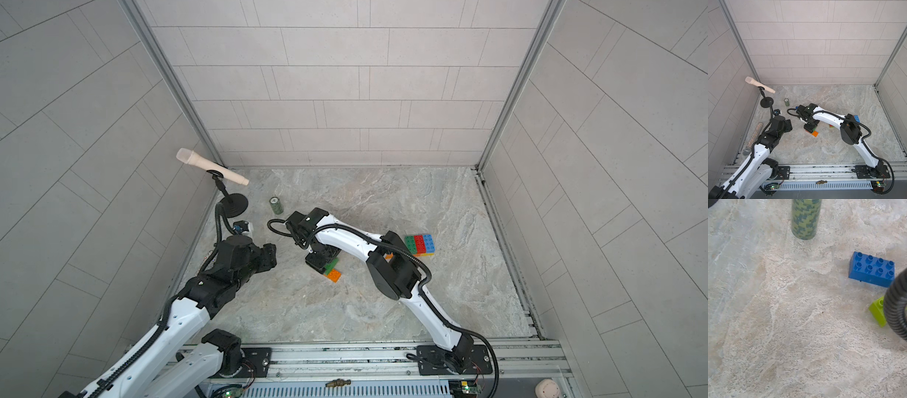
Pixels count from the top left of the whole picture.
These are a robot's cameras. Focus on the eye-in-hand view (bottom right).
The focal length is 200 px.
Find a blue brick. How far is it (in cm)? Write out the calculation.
Position in the image: (873, 269)
Edges: (868, 283), (875, 257)
Apparent size = √((875 - 868)² + (283 - 257)²) = 27 px
Physical size ≈ 3.6 cm
Distance from the camera = focal length · physical size / apparent size = 200 · 3.6 / 27 = 26.7 cm
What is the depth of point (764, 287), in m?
0.256
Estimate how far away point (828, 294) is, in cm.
27.1
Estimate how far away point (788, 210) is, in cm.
31.1
